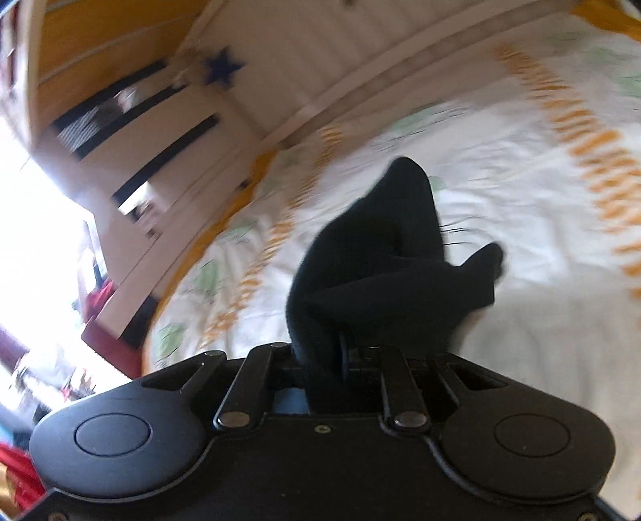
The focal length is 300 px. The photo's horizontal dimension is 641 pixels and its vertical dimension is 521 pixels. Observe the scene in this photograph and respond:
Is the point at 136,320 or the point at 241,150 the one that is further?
the point at 241,150

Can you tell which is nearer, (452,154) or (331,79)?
(452,154)

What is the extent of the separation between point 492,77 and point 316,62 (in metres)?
0.787

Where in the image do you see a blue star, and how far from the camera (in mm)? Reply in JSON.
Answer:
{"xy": [222, 69], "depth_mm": 1241}

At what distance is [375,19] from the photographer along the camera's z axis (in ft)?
2.905

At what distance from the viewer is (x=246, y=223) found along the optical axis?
1.041m

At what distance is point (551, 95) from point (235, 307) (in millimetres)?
918

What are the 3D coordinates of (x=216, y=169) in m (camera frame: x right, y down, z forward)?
(-0.511, -0.448, 1.319)

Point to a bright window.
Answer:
[36, 224]

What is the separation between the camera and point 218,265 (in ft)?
2.985

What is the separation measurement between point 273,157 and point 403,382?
1492mm

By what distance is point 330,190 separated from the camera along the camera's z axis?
0.876 m

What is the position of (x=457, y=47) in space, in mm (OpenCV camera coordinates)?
(514, -829, 842)

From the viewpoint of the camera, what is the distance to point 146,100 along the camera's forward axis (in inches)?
42.94

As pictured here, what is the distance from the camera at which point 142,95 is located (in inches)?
43.18

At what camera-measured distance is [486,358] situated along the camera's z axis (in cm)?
24.3

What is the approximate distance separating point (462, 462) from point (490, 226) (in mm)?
385

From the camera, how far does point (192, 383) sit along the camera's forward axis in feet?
0.228

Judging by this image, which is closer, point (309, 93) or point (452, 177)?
point (452, 177)

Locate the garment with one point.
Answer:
(384,256)
